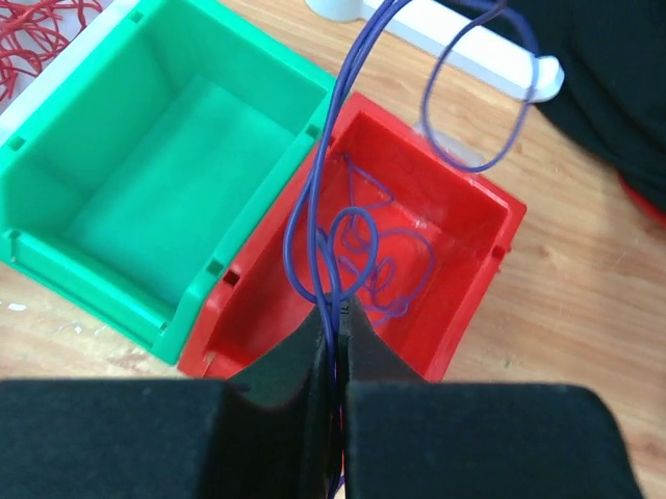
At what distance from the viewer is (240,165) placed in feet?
1.02

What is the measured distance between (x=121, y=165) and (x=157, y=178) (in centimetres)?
2.4

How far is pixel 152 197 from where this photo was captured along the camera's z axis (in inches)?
11.83

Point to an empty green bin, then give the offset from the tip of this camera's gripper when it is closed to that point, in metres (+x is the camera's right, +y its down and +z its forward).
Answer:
(161,156), offset (-0.117, -0.081, 0.157)

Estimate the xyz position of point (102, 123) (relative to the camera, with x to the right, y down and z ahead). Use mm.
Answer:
(-130, -72, 259)

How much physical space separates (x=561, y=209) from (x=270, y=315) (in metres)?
0.23

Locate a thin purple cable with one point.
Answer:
(312, 224)

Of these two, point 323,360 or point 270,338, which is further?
point 270,338

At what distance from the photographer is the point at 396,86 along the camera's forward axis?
34.0cm

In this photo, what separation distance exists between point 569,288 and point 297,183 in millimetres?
224

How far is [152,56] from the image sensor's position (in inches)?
10.36

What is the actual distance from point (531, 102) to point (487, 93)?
0.04m

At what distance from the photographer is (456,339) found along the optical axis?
0.23 m

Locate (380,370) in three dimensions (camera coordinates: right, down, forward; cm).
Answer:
(0.9, 2.3, 8.3)

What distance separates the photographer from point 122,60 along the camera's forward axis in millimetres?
242

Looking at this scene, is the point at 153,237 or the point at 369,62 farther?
the point at 369,62

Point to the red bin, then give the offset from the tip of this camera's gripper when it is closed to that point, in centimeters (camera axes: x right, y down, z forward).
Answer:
(501,231), offset (9.0, -2.9, 9.3)

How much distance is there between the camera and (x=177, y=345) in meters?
0.24

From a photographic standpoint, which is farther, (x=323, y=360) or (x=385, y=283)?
(x=385, y=283)

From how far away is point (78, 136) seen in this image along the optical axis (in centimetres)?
24.8
